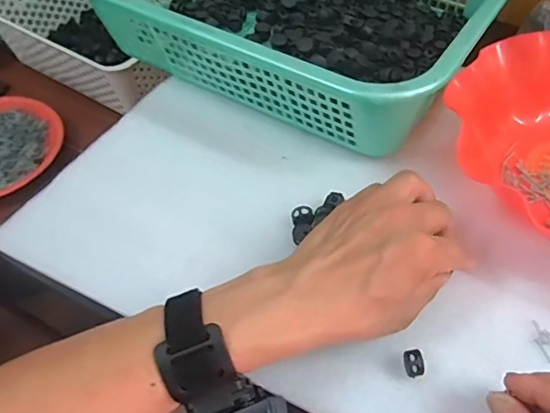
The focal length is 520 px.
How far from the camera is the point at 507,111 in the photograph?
0.449 m

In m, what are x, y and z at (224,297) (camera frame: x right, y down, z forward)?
(-0.026, 0.052, 0.305)

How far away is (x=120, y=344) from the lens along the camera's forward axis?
0.295 meters

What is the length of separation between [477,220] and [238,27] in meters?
0.335

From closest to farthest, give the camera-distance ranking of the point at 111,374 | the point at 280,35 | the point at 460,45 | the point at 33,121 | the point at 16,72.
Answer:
1. the point at 111,374
2. the point at 460,45
3. the point at 280,35
4. the point at 33,121
5. the point at 16,72

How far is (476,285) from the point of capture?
14.75 inches

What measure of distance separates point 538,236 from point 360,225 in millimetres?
173

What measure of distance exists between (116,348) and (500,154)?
1.108ft

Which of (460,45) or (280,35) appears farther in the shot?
(280,35)

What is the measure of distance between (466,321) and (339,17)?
350mm

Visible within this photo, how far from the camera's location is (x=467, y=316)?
362mm

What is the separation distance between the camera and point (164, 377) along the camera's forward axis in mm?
286

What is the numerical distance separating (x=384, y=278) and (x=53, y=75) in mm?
757

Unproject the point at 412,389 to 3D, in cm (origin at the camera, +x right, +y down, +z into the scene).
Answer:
(9.3, 12.2, 33.6)

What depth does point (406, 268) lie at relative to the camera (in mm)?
295

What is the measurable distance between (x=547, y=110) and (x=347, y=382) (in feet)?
1.014

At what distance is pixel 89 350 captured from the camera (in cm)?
29.4

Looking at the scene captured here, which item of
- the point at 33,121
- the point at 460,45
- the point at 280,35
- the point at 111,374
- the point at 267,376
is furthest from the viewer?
the point at 33,121

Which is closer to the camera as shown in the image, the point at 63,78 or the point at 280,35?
the point at 280,35

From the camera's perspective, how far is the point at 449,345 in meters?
0.351

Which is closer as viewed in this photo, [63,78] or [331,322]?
[331,322]

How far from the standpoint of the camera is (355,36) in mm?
523

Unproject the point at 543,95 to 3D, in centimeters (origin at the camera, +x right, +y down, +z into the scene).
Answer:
(24.9, -10.3, 44.8)
